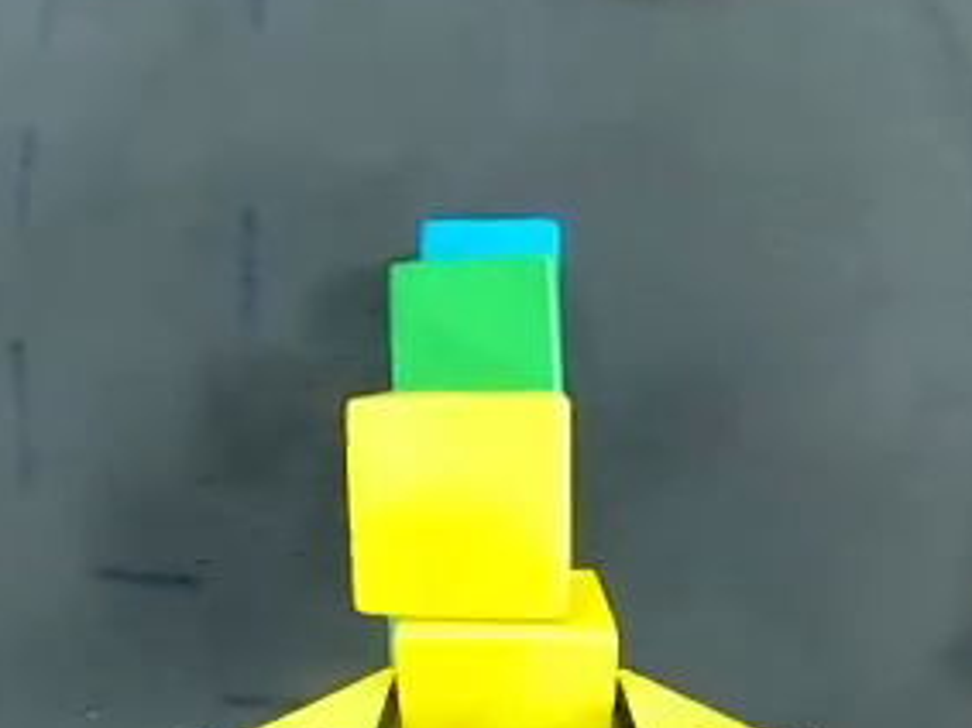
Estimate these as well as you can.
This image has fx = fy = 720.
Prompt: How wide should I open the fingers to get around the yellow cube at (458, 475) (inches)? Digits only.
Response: 1.2

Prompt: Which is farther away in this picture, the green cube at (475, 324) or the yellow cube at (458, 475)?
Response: green cube

